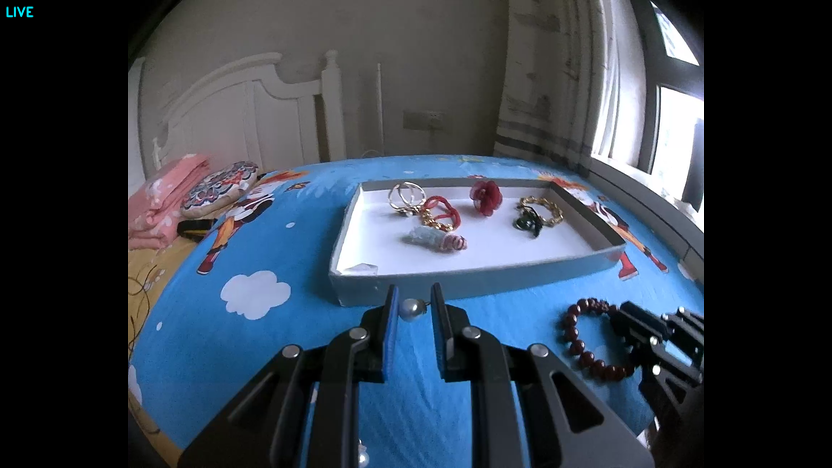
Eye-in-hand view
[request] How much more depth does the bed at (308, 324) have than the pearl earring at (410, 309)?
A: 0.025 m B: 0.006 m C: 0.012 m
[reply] A
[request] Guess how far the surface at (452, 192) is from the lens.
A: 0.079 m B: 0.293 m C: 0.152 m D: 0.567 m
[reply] B
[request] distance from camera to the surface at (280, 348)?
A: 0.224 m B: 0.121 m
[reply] B
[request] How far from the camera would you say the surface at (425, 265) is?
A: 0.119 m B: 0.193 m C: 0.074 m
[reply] B
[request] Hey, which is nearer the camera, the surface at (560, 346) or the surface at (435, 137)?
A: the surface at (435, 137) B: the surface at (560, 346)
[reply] B
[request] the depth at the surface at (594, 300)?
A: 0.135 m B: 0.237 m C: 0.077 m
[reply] A
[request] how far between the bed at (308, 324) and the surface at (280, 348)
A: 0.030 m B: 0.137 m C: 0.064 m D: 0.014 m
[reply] A
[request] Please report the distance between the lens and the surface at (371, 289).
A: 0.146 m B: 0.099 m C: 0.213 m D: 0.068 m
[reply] A
